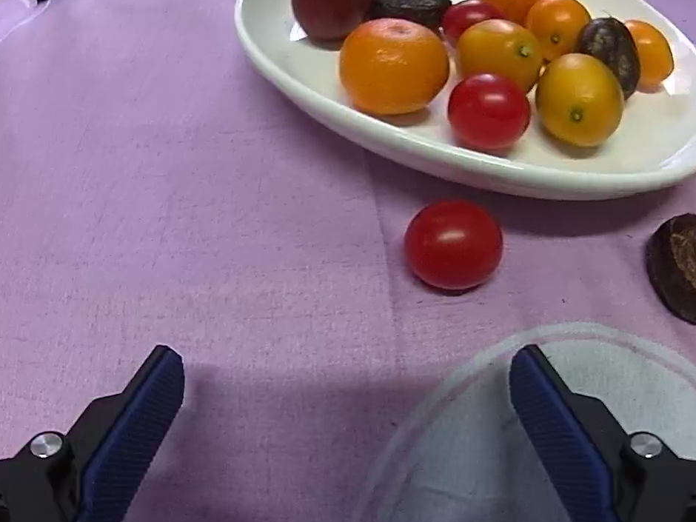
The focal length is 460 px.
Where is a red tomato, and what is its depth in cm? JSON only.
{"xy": [453, 240], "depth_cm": 13.0}
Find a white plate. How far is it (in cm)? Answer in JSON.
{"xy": [671, 132], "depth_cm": 17.6}
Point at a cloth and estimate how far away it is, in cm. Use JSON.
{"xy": [83, 183], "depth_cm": 17.2}
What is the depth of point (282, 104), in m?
0.198
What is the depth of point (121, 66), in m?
0.221
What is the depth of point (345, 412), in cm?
12.2
